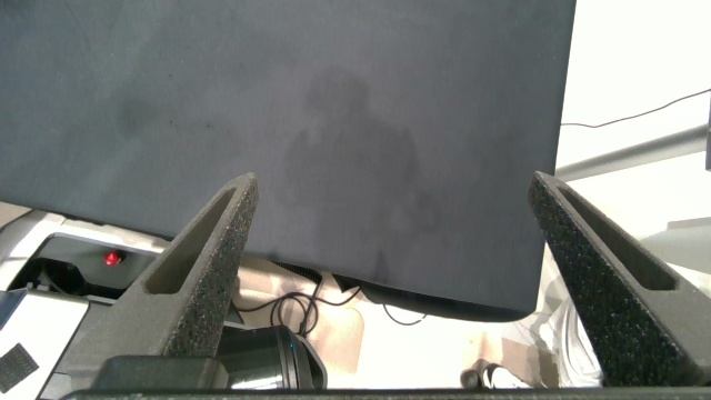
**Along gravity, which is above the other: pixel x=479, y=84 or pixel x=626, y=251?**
pixel x=626, y=251

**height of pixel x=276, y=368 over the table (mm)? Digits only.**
121

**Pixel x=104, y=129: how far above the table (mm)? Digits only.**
0

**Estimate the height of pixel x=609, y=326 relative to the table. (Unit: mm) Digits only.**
270

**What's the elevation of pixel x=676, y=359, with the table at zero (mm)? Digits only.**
287

